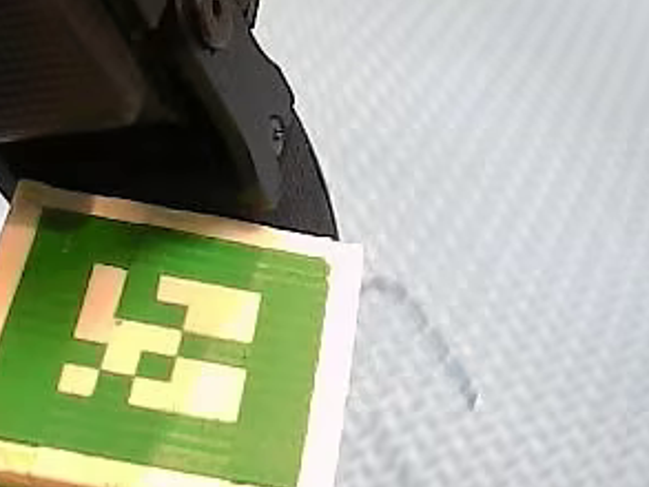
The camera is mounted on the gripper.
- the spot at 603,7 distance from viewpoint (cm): 37
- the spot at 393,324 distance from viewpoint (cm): 25
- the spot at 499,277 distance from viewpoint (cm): 27
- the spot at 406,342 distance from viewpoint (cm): 25
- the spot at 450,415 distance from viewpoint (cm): 24
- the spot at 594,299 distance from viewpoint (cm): 27
